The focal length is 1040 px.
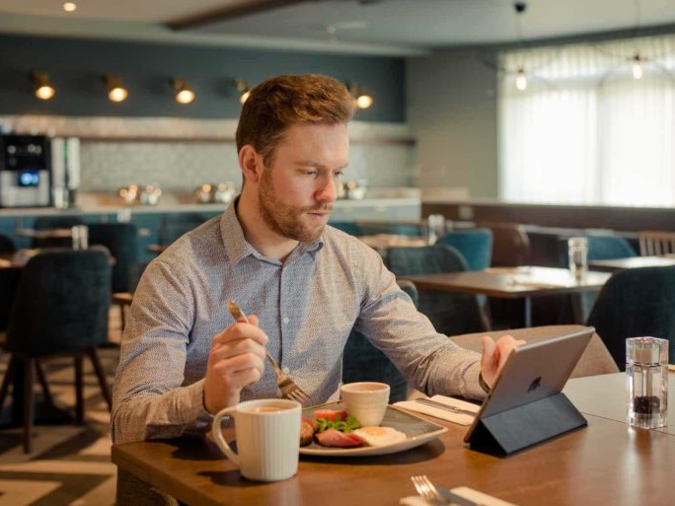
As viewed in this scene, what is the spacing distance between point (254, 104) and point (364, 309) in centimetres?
50

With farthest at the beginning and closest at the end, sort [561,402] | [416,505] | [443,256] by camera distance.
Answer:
[443,256] → [561,402] → [416,505]

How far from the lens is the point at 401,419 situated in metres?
1.70

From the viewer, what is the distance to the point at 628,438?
164cm

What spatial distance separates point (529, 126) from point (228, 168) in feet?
11.7

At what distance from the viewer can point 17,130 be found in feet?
35.8

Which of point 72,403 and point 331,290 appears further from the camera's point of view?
point 72,403

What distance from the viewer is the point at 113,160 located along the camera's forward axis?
11.4m

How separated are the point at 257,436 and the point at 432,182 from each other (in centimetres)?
1222

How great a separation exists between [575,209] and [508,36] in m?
2.54

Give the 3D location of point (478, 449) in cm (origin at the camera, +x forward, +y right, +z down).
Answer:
(159, 21, 30)

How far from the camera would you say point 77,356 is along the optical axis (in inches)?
197

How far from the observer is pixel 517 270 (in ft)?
16.8

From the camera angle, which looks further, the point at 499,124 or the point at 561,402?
the point at 499,124

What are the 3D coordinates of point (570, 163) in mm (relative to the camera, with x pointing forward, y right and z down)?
(11630, 2618, -1007)

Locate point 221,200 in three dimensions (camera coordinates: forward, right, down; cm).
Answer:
(1160, -129, -58)

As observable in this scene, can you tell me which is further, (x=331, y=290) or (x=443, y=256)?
(x=443, y=256)

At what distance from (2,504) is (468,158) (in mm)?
9624

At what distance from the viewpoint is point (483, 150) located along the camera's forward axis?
41.7 feet

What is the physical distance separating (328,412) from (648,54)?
1009 centimetres

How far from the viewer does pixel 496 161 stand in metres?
12.5

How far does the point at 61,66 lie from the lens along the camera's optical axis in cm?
1114

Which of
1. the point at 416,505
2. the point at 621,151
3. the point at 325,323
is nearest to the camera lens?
the point at 416,505
